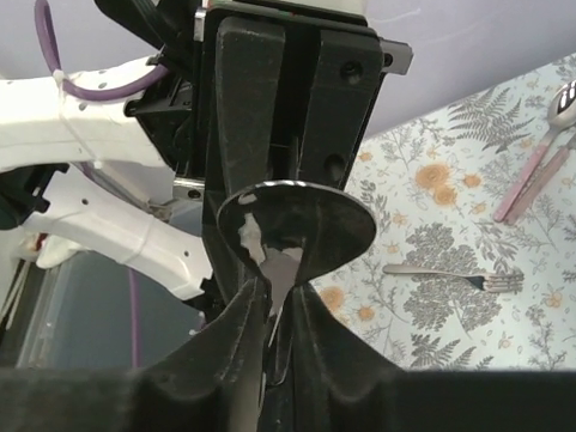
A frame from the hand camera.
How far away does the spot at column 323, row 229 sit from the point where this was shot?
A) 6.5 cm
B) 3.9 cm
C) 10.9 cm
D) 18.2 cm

C

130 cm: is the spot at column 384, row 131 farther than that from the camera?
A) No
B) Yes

A

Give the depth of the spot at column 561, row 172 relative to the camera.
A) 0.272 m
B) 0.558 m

B

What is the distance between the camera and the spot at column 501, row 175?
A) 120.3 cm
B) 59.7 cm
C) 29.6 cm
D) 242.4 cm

B

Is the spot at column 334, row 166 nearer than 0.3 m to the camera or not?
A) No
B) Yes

B

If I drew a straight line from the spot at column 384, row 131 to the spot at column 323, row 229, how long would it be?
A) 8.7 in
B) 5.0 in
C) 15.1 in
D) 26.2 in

D

